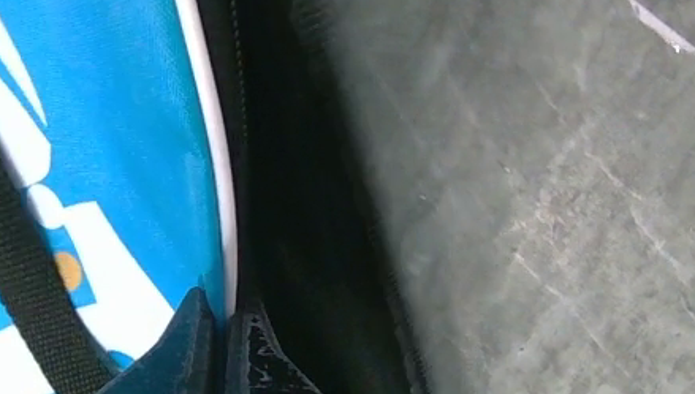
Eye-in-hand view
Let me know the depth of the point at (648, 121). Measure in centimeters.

18.3

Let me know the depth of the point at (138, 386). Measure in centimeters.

8.7

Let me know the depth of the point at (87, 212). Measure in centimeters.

18.7

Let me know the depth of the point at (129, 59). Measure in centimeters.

16.6

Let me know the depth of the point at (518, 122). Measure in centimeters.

18.6

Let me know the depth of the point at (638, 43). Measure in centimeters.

17.7

